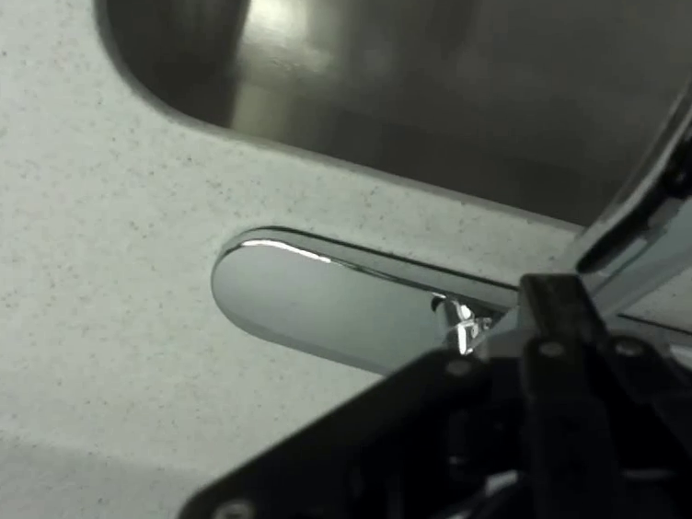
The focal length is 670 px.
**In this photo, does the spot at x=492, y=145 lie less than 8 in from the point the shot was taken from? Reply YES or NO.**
NO

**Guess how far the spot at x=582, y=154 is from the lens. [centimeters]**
39.8 cm

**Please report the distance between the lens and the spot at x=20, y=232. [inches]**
12.7 in

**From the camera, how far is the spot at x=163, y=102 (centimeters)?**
28.5 cm

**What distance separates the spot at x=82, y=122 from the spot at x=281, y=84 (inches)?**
5.3 in

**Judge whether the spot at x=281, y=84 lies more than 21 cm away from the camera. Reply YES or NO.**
YES

